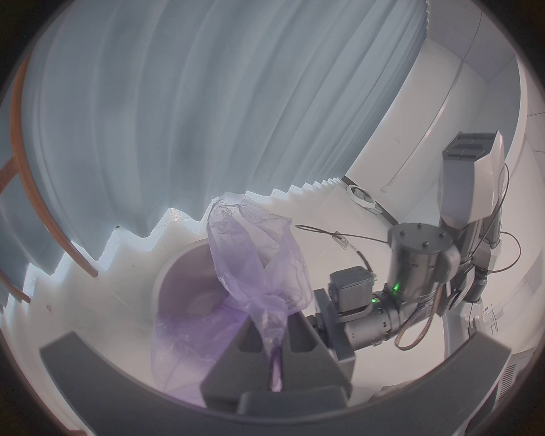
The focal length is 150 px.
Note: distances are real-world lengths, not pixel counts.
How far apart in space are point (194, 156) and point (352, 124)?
1.108m

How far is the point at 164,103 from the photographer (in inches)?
9.09

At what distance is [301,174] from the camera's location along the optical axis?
0.957 meters

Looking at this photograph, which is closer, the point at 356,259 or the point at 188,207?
the point at 188,207

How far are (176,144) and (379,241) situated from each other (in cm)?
154.5

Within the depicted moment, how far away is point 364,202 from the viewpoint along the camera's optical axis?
5.009ft

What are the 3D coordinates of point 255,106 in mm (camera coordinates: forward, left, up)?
(405, 53, 364)

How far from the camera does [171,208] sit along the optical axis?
54.4cm

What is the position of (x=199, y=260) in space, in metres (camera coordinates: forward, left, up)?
(0.264, 0.141, -0.081)

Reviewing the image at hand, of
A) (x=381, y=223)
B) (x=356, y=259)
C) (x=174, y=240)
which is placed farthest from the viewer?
(x=381, y=223)

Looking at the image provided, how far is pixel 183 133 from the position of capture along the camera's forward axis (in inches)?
12.82

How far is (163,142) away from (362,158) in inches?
85.35

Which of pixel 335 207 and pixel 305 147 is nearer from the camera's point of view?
pixel 305 147

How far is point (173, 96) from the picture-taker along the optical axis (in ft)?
0.790

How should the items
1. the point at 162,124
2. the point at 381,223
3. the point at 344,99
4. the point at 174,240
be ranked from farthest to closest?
the point at 381,223 → the point at 344,99 → the point at 174,240 → the point at 162,124

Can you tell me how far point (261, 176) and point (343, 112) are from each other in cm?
64.4

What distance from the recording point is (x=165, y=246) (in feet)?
1.422

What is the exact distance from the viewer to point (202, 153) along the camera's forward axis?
36.2cm

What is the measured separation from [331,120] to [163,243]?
98.3cm

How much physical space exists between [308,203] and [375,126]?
1.471 m

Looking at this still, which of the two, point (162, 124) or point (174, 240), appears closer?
point (162, 124)

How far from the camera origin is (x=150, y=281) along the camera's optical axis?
0.337 metres

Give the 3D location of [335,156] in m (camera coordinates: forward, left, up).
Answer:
(1.160, -0.554, 0.543)
